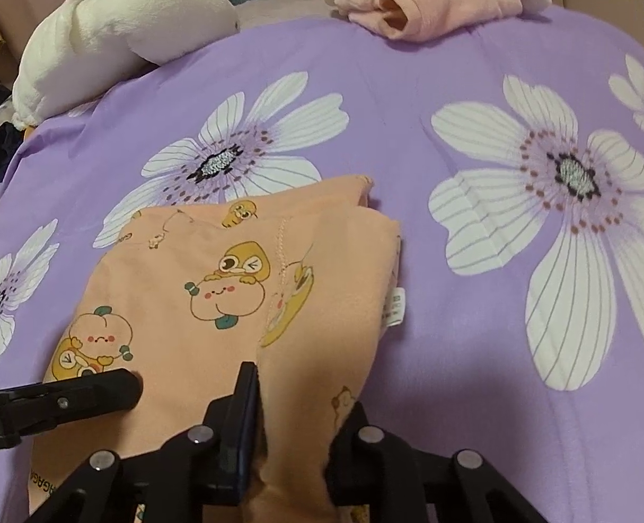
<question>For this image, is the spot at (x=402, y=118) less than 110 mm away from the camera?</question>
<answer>No</answer>
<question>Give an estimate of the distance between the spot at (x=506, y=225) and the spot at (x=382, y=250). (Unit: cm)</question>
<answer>About 9.6 cm</answer>
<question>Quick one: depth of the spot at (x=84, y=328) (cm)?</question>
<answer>About 13.5 cm</answer>
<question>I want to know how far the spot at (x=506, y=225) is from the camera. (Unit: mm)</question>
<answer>About 159 mm</answer>
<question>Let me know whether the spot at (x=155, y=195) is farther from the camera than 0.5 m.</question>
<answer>No</answer>
